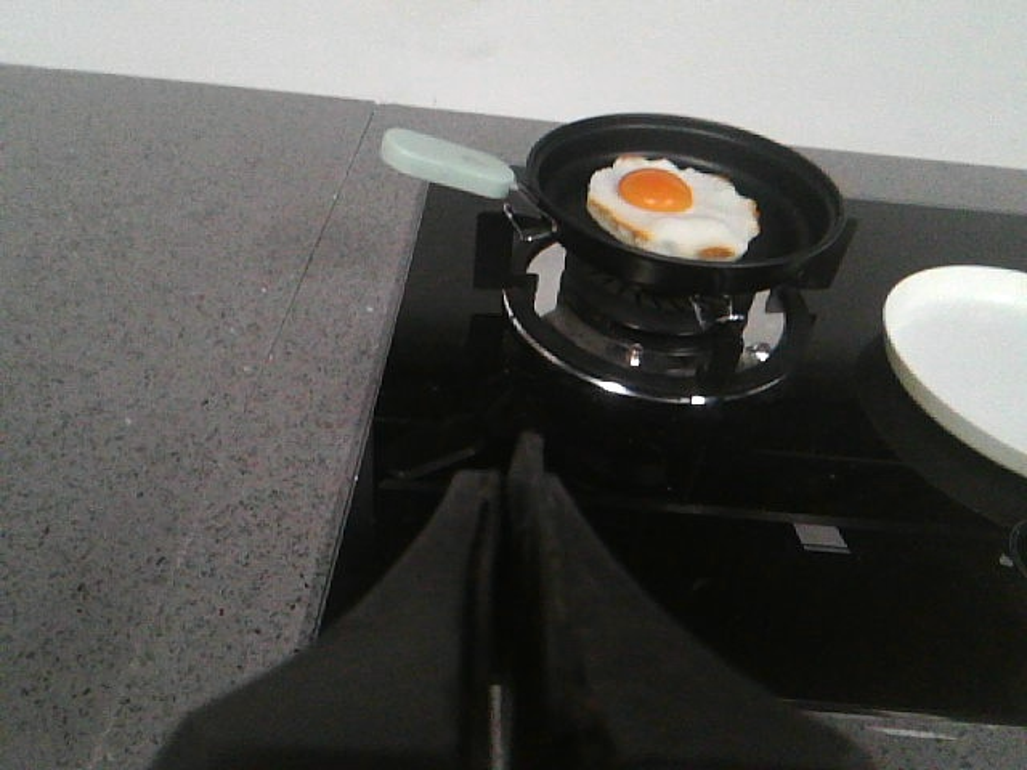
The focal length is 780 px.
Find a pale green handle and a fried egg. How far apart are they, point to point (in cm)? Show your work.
Pale green handle: pixel (429, 159), depth ≈ 35.0 cm
Fried egg: pixel (665, 209), depth ≈ 41.0 cm
Difference across the image ≈ 11.7 cm
Depth difference = 41.0 - 35.0 = 6.0 cm
Straight-line distance = √(difference across the image² + depth difference²) = √(11.7² + 6.0²) = 13.1 cm
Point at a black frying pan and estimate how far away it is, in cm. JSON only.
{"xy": [804, 225], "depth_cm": 41.7}
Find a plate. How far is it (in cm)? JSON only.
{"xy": [953, 320], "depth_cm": 46.9}
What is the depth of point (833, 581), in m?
0.33
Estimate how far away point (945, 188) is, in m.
0.64
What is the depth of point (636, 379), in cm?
40.0
